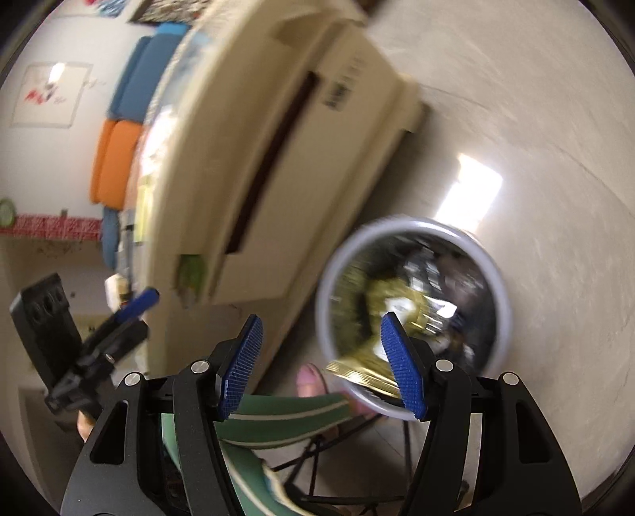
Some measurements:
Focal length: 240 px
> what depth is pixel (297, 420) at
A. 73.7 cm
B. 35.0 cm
B
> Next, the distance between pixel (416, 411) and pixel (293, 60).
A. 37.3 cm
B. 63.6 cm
A
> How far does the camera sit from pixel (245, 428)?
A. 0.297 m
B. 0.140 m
A
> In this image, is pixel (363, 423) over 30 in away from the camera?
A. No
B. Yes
A
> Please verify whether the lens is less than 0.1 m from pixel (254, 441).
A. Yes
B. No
B
